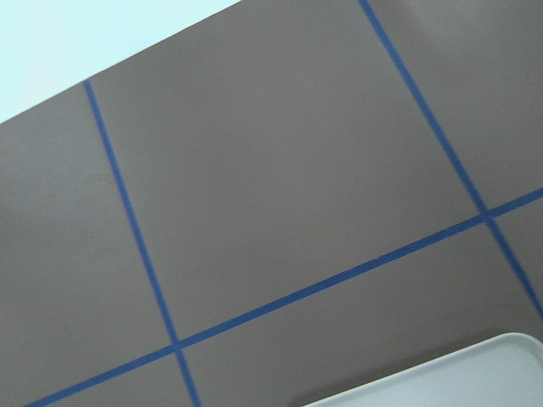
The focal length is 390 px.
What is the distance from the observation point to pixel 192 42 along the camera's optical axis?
1.838 feet

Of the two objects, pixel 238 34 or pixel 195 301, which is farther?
pixel 238 34

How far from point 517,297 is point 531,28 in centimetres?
32.1

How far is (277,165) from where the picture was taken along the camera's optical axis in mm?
505

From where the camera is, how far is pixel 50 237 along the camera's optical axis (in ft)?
1.798

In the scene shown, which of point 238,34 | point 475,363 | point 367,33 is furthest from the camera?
point 238,34

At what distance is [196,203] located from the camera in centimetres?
51.7

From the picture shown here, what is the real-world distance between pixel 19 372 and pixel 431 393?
1.697 ft

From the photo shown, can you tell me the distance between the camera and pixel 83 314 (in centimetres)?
51.9

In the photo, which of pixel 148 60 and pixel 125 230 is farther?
pixel 148 60

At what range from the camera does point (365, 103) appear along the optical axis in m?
0.497

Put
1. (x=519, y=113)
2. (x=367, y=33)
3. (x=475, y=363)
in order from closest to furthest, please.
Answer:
(x=475, y=363)
(x=519, y=113)
(x=367, y=33)

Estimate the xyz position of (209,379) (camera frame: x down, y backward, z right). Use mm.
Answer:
(209, -474, -76)

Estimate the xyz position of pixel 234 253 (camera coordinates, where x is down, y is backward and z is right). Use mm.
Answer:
(59, -495, -47)

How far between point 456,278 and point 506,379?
0.113 metres

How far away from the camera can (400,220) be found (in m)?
0.464

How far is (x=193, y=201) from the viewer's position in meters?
0.518

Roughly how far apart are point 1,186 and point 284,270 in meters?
0.440

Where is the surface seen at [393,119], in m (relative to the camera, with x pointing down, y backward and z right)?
(-0.107, -0.487, 0.149)

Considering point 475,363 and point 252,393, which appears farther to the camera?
point 252,393

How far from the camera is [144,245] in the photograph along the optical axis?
520mm

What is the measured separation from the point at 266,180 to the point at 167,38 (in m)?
0.262

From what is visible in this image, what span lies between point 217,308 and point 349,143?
0.859 ft
